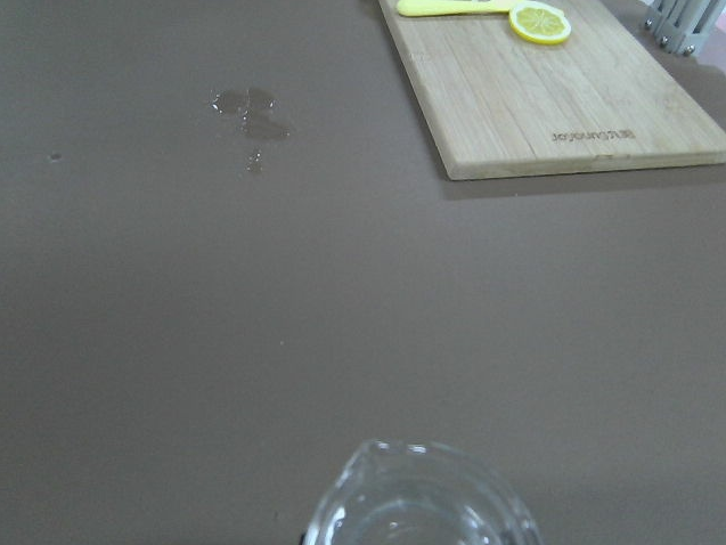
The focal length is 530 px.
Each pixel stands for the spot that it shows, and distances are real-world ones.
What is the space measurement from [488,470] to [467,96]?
30.0 cm

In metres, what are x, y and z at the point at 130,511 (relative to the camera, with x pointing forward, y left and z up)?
(0.234, 0.103, -0.106)

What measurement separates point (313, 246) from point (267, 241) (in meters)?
0.030

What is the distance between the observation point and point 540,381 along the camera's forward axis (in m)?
0.291

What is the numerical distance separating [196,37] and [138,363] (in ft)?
1.121

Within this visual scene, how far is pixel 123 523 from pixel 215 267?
5.77 inches

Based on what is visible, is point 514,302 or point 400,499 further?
point 514,302

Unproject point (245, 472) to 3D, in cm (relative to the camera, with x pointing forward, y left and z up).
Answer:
(24.8, 5.5, -9.4)

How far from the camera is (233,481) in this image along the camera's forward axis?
0.245 metres

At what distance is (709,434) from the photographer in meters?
0.278

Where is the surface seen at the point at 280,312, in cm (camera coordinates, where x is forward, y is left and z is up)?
(30.5, 4.8, -2.3)

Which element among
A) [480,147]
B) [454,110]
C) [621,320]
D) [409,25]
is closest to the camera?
[621,320]

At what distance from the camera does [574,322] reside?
31.8cm

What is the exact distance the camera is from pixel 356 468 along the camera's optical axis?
253 mm

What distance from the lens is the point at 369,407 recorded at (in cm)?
27.3

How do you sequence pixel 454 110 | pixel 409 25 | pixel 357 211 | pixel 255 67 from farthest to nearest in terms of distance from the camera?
pixel 409 25
pixel 255 67
pixel 454 110
pixel 357 211

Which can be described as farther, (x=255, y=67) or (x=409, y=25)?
(x=409, y=25)

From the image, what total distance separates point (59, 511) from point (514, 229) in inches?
11.94

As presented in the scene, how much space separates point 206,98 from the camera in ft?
1.412

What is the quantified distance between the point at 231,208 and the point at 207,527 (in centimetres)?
19.9

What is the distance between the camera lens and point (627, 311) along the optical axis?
326 mm

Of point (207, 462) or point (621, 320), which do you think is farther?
point (621, 320)

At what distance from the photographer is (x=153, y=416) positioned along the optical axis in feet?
0.857
